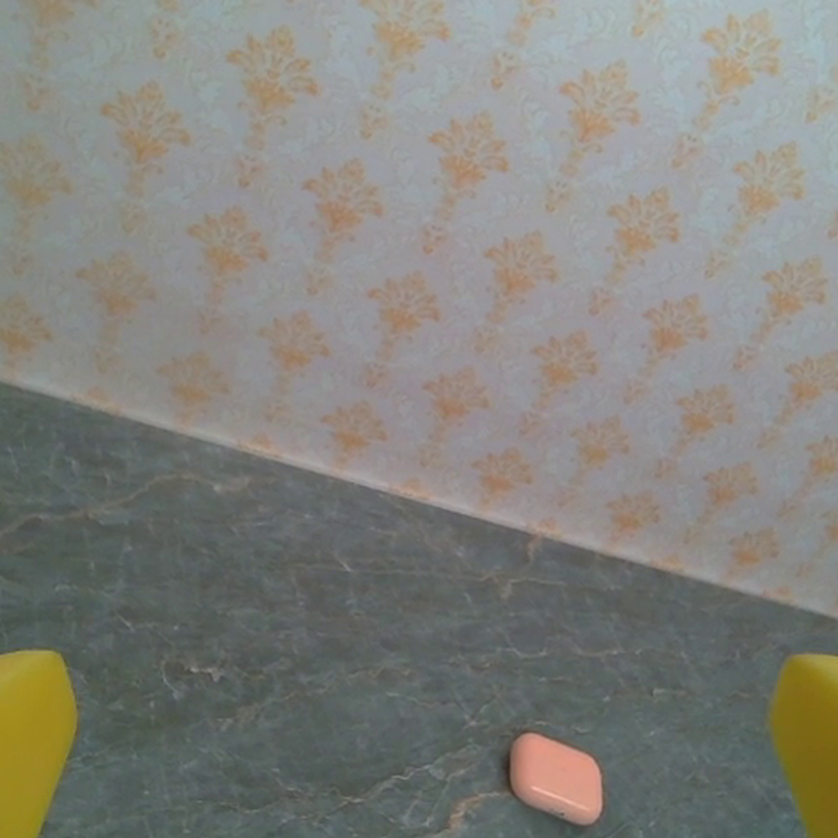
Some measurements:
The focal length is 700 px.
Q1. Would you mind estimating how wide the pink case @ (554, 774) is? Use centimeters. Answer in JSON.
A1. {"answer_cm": 4.1}

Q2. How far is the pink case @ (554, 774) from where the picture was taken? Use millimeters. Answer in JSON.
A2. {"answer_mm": 424}

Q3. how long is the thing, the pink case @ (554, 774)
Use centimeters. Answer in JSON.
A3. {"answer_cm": 6.0}

